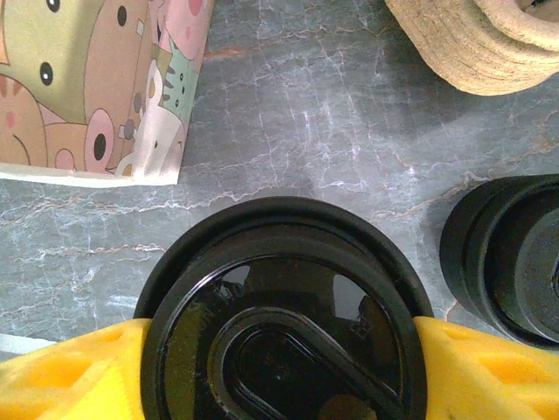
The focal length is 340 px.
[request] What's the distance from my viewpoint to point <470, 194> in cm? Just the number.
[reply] 19.9
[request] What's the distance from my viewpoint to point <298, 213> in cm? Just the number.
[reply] 9.8
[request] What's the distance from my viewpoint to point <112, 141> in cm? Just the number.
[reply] 12.1
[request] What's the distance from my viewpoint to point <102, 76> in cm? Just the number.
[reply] 10.7
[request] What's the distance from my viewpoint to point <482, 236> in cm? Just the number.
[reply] 16.5
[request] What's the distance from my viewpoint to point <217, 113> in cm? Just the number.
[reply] 20.3
